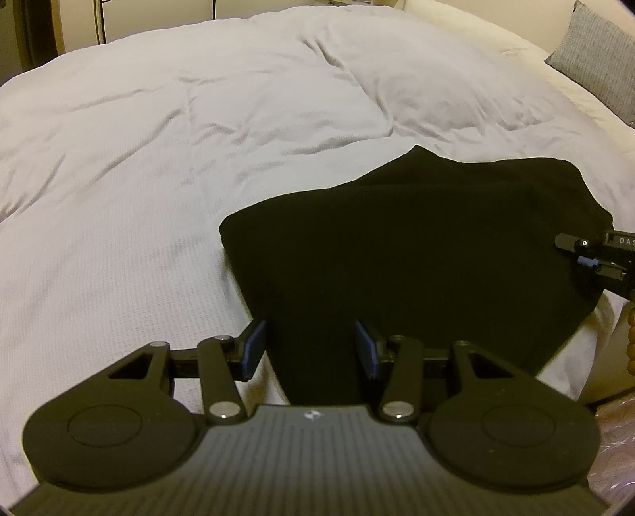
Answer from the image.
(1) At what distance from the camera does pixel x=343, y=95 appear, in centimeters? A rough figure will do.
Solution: 45 cm from the camera.
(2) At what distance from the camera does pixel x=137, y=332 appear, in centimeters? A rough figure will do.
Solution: 17 cm from the camera.
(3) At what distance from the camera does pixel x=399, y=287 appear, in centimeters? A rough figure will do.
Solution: 19 cm from the camera.
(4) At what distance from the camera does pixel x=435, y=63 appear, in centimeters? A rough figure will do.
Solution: 49 cm from the camera.
